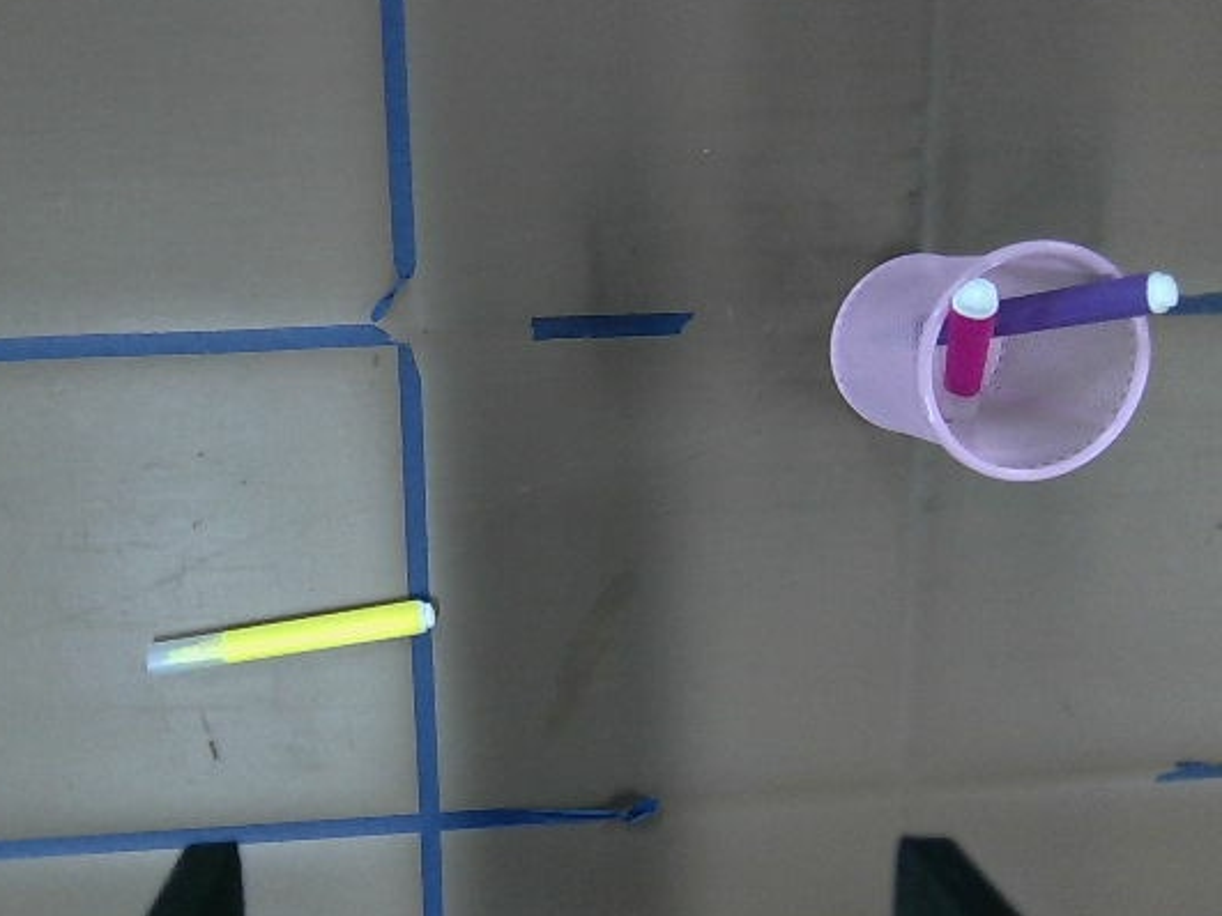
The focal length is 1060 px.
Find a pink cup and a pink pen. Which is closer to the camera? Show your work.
Pink cup: at (1066, 387), depth ≈ 43.9 cm
Pink pen: at (974, 302), depth ≈ 37.6 cm
Depths: 37.6 < 43.9
Closer to the camera: pink pen
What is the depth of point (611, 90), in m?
0.466
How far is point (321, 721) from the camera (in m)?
0.511
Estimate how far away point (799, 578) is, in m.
0.513
